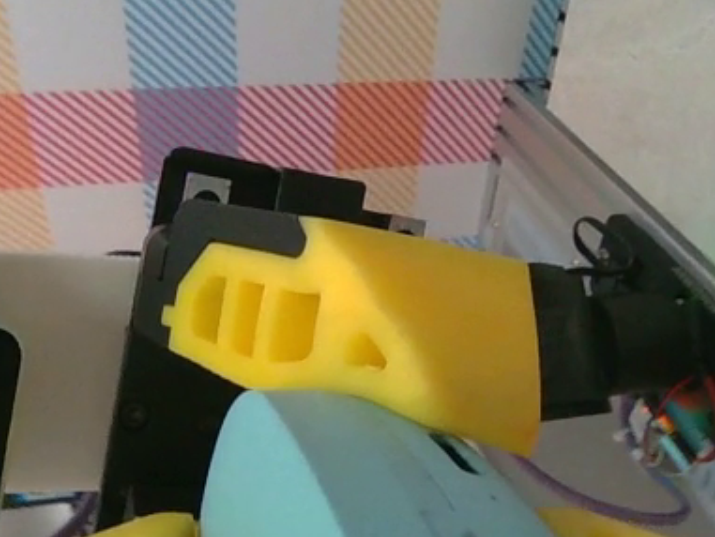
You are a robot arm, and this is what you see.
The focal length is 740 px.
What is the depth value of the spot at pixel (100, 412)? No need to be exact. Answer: ~15 centimetres.
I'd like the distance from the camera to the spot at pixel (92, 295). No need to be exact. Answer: ~15 centimetres.
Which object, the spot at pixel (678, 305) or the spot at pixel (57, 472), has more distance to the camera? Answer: The spot at pixel (678, 305).
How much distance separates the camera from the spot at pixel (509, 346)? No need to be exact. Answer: ~9 centimetres.
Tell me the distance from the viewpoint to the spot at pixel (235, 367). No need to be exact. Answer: ~11 centimetres.
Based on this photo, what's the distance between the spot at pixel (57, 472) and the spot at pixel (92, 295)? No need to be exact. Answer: ~4 centimetres.
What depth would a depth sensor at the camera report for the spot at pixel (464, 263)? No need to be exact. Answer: ~10 centimetres.
